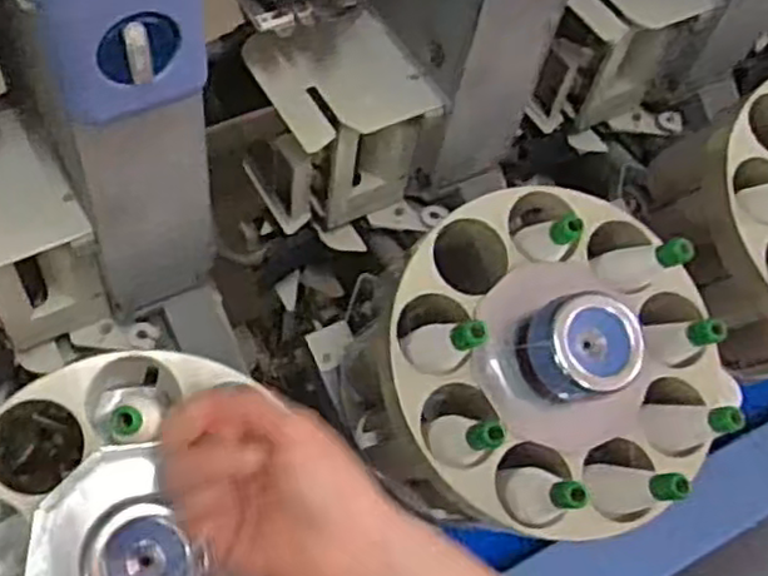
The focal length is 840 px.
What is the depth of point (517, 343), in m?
0.556
